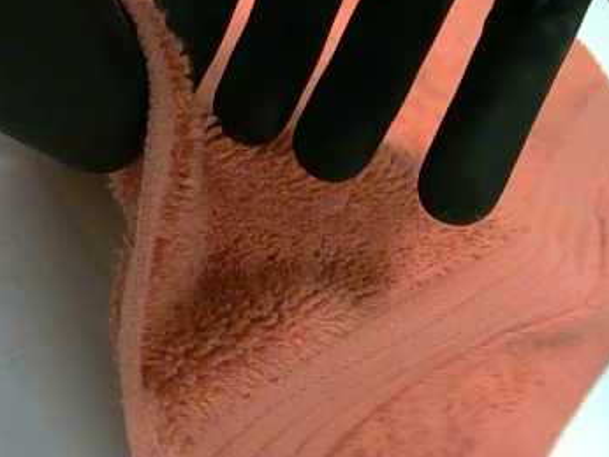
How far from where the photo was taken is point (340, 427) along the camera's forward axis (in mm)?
152

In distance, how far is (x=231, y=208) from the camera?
164mm

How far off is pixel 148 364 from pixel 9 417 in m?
0.026

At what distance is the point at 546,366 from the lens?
213 millimetres

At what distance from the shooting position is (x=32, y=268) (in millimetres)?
131

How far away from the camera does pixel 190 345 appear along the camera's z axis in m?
0.136

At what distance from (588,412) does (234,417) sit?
0.461 feet

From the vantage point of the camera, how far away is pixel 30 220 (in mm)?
135

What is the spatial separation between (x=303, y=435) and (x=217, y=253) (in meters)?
0.042

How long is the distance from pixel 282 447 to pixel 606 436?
13.5cm

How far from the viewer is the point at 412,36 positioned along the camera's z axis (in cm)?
12.9

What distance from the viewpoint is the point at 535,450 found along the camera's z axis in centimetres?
19.7

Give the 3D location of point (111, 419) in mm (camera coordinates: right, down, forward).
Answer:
(-36, 36, 129)

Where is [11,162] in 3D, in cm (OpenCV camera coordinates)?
(-6.0, -1.3, 13.7)

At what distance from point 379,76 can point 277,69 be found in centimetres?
1.9

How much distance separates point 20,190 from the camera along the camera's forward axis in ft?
0.446

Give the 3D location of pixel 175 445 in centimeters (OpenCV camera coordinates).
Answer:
(-2.4, 3.9, 12.6)

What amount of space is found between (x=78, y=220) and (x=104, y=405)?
0.124 ft
